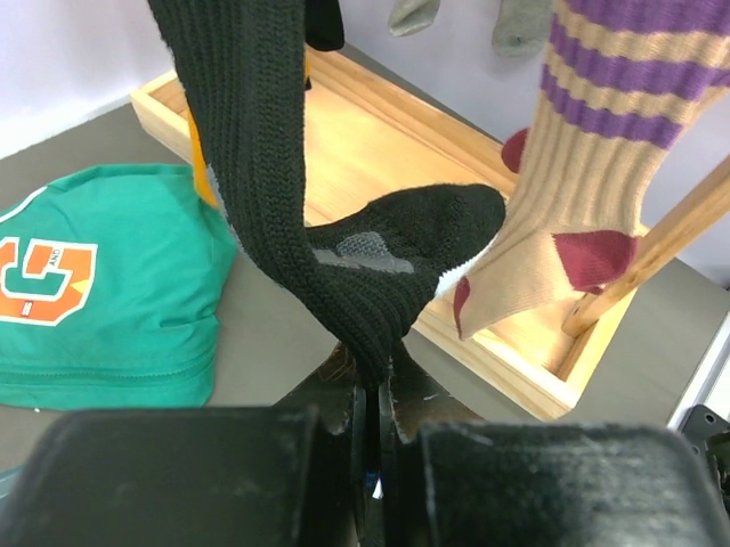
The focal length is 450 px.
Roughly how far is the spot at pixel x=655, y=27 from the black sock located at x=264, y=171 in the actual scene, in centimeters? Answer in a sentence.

Measured in 3D, the distance from the spot at pixel x=655, y=27 to the black sock located at x=264, y=171 is 18.0 centimeters.

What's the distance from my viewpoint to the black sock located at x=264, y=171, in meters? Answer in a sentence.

The estimated depth of the black sock located at x=264, y=171 from the camera is 0.070 meters.

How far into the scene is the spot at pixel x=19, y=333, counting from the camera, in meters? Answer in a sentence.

The estimated depth of the spot at pixel x=19, y=333 from the camera is 0.339 meters.

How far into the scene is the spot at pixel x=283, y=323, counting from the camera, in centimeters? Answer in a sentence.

The spot at pixel x=283, y=323 is at a depth of 42.9 centimeters.

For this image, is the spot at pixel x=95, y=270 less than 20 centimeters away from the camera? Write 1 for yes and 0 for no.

0

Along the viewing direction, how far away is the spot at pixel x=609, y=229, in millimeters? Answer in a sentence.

The spot at pixel x=609, y=229 sits 236 millimeters from the camera.

